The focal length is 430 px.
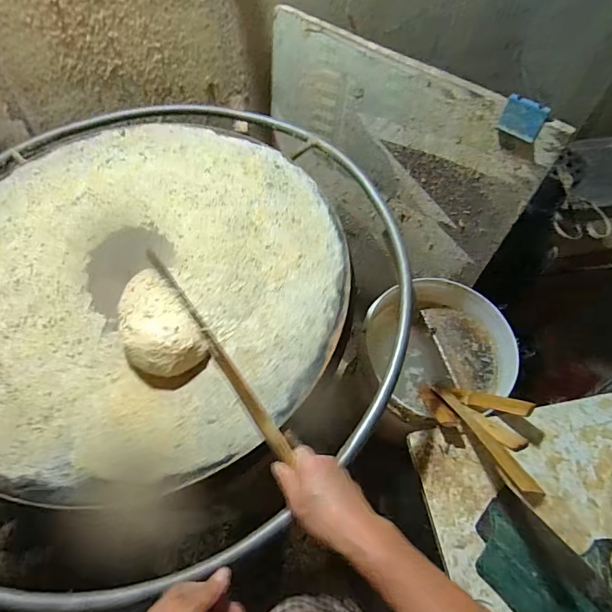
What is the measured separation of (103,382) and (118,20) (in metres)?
0.70

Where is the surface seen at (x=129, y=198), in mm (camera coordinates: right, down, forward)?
(-290, -178, 710)

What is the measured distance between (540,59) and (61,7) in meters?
1.15

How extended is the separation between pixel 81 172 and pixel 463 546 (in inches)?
33.91

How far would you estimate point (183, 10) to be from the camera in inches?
32.61

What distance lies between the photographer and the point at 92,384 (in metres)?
0.56

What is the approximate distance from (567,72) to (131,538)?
182.0 centimetres

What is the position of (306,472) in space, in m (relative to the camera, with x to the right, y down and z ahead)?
(0.000, 0.173, 0.449)

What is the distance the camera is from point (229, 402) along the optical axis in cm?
54.7

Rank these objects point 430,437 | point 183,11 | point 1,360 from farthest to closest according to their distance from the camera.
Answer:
point 183,11 > point 430,437 > point 1,360

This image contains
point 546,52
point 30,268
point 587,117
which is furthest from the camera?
point 587,117

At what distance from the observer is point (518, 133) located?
726mm

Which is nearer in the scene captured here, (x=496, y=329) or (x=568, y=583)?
(x=568, y=583)

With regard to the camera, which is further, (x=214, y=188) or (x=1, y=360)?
(x=214, y=188)

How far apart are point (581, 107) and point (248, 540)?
1.44 m

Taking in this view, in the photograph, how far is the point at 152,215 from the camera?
692 mm

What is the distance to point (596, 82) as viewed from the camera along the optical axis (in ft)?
3.93

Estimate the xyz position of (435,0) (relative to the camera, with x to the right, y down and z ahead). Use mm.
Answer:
(291, -689, 971)

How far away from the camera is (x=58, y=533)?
1254 mm

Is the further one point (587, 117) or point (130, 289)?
point (587, 117)

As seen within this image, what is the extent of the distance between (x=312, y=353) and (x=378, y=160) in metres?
0.54

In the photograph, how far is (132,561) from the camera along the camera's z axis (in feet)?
4.08

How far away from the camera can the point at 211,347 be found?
0.56m
